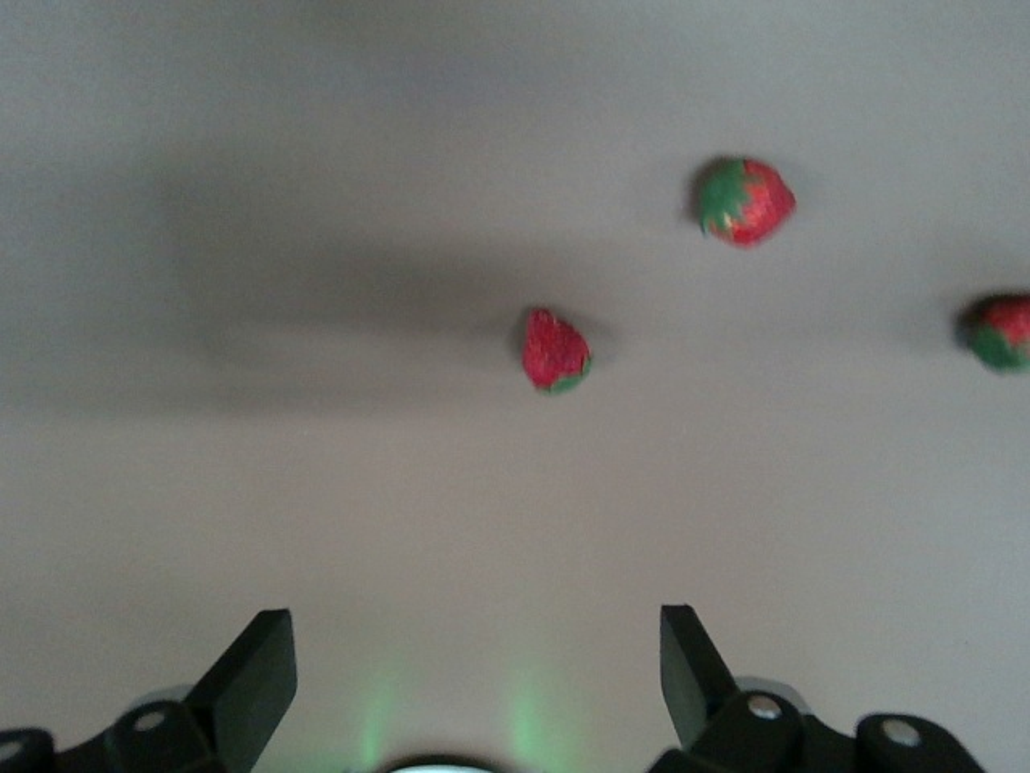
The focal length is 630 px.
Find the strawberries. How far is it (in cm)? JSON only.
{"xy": [554, 351], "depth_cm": 26.9}
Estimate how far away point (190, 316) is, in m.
0.275
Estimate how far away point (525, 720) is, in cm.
50.6
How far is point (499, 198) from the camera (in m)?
0.244
